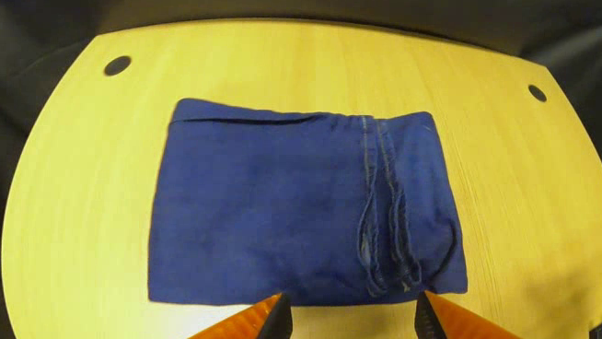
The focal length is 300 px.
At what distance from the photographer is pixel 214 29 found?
1.520 feet

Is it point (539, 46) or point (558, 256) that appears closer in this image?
point (558, 256)

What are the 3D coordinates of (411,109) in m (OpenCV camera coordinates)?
(0.148, -0.096, 0.374)

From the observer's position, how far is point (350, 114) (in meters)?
0.366

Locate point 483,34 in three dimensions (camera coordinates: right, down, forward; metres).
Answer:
(0.342, -0.314, 0.443)

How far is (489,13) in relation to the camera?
38.7 cm

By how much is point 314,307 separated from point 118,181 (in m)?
0.274

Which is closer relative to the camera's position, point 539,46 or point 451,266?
point 451,266

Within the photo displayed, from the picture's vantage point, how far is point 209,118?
345 mm

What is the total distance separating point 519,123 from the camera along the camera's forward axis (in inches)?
14.69

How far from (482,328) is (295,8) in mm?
529

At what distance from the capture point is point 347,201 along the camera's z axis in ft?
0.958

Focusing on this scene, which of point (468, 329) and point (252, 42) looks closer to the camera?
point (468, 329)

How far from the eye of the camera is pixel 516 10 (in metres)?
0.362

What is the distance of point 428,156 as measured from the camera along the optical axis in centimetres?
32.1

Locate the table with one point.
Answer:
[75,215]

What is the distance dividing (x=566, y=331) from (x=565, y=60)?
0.691 meters

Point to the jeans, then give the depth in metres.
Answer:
[304,200], 0.293 metres

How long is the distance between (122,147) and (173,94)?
0.370ft
